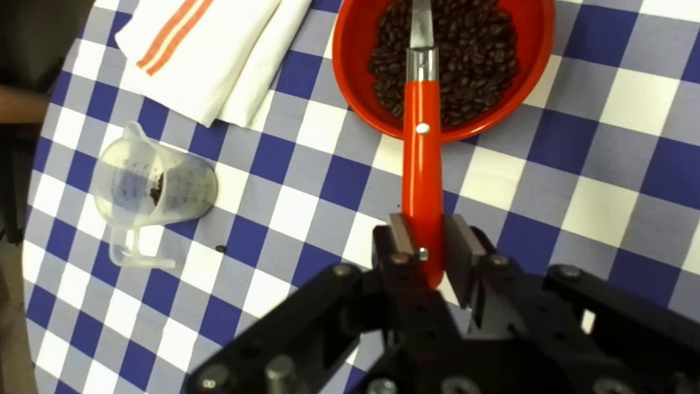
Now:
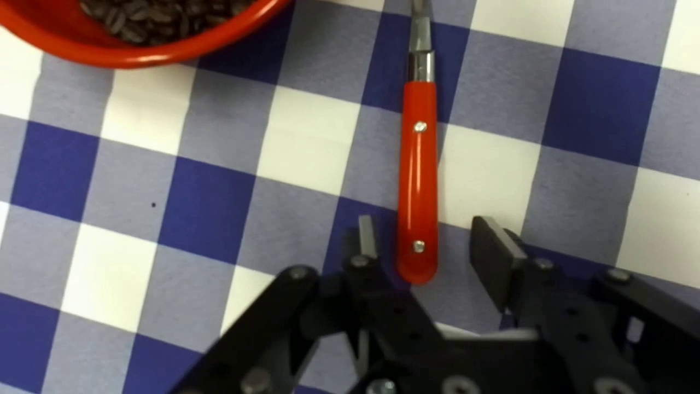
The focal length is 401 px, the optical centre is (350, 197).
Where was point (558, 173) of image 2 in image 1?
[648, 209]
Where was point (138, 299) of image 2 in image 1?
hidden
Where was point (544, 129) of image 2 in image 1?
[641, 183]
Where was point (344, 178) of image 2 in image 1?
[512, 200]
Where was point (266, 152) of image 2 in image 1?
[466, 182]
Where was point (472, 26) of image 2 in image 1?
[600, 120]
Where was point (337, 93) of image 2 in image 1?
[512, 152]
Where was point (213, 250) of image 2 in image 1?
hidden
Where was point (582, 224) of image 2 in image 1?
[661, 241]
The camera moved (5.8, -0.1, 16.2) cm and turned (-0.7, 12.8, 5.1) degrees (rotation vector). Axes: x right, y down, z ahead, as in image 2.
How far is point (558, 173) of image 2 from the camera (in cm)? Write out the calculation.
Match in image 1: (648, 209)
Lens distortion: small
Corrected for the turn = (648, 209) rotated by (0.7, -12.8, -5.1) degrees = (527, 183)
Shift in x = 527 - 558 = -31 px
Pixels from centre = 527 - 350 = 177 px
Depth = (focal length · move right - pixels from centre · move ahead) / shift = (401 · 5.8 - 177 · 16.2) / (-31) = (2325.8 - 2867.4) / (-31) = -541.6 / (-31) = 17.5 cm
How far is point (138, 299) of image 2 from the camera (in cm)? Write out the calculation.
Match in image 1: hidden, so can't triangulate
Depth by eye ≈ 19.3 cm
